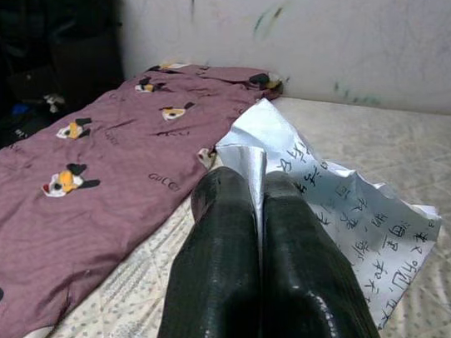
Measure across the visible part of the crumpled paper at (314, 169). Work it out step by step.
Real size ≈ 7.4 cm
Endpoints: (254, 105), (414, 276)
Apparent size = √((414 − 254)² + (276 − 105)²) = 234 px
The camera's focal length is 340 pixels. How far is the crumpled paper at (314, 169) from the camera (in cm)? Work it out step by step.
Depth = focal length × real size ÷ apparent size = 340 × 7.4 ÷ 234 = 10.8 cm
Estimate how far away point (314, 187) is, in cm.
10.8
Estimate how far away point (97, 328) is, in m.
0.51
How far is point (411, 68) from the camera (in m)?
1.13
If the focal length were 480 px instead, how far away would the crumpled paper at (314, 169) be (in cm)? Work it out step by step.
Depth = focal length × real size ÷ apparent size = 480 × 7.4 ÷ 234 = 15.2 cm
